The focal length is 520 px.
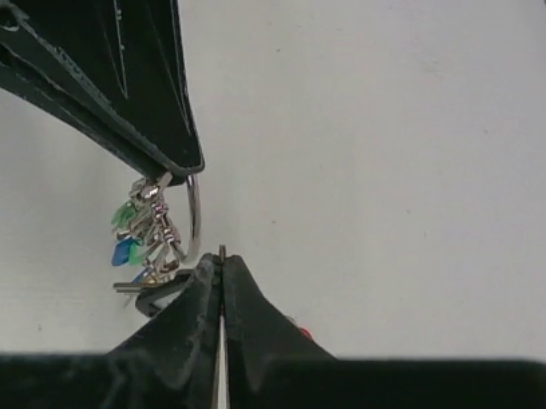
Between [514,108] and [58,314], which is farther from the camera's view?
[514,108]

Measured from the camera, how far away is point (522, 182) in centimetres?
59.6

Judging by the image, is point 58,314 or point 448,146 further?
point 448,146

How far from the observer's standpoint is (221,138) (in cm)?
47.0

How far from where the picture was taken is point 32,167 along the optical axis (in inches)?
15.42

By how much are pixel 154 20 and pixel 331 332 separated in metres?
0.311

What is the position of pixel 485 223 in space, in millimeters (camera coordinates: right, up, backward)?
(215, -20, -548)

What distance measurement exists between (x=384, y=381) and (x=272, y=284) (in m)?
0.401

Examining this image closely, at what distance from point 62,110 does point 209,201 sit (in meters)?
0.262

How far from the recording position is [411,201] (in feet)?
1.717

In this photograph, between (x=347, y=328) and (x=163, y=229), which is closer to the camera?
(x=163, y=229)

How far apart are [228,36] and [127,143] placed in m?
0.370

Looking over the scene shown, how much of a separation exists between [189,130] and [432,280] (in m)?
0.364

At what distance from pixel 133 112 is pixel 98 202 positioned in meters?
0.243

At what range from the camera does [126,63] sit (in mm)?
181

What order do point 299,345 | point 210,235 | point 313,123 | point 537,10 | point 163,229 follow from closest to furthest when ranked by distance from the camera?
point 299,345 → point 163,229 → point 210,235 → point 313,123 → point 537,10

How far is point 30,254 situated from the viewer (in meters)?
0.365

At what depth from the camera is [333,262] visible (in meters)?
0.462

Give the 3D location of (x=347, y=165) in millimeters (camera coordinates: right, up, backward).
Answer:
(71, 38, -512)

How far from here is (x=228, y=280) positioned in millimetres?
121

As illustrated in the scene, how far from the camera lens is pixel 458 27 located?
26.40 inches

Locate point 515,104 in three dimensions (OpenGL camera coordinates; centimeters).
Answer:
(29.0, 11.9, -64.8)

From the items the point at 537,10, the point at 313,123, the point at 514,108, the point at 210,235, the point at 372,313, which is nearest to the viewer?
the point at 210,235
